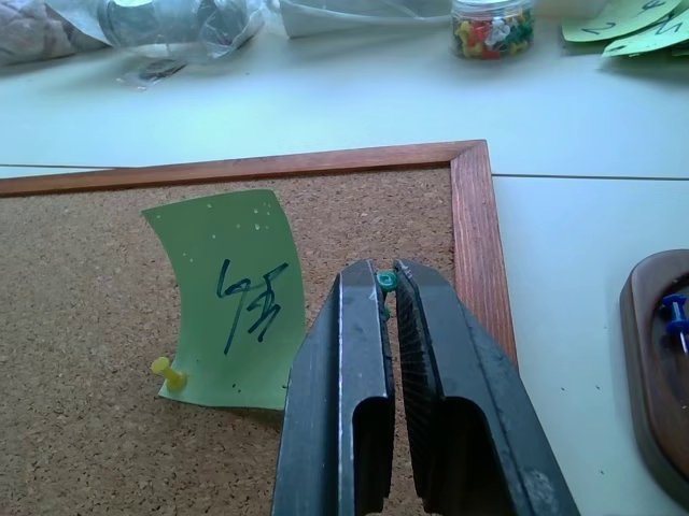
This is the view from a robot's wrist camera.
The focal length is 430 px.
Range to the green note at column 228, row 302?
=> I'd say 149 mm.
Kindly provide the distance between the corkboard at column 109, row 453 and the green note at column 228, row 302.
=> About 61 mm.
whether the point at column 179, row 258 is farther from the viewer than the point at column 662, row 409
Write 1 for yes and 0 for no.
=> 1
